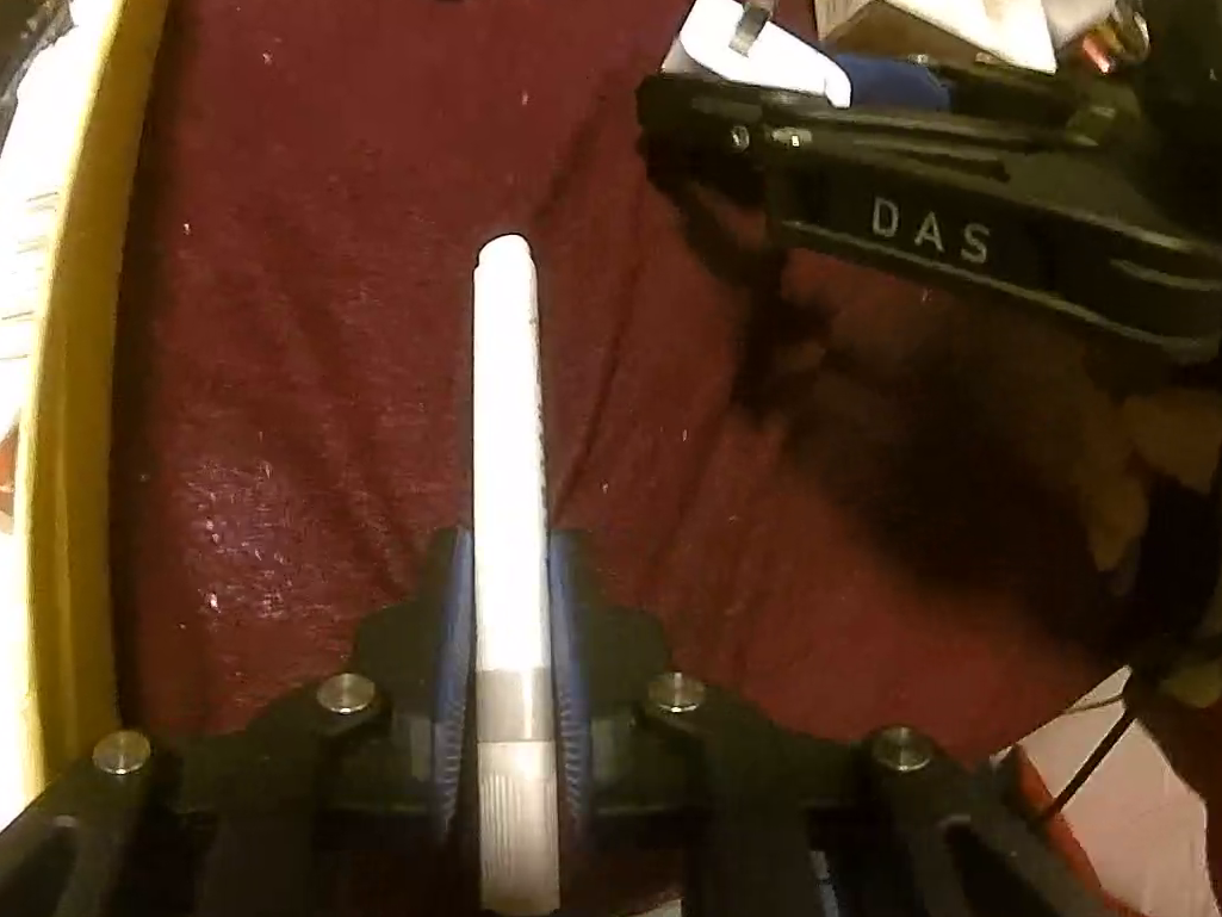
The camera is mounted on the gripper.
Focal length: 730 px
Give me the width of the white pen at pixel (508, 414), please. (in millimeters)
11
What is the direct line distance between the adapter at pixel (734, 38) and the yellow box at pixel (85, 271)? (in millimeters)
157
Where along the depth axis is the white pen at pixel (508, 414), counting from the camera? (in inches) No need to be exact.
5
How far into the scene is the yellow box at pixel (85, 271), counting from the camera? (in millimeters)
109
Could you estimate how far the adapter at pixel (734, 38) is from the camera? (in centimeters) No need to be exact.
17
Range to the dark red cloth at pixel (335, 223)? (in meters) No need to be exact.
0.16
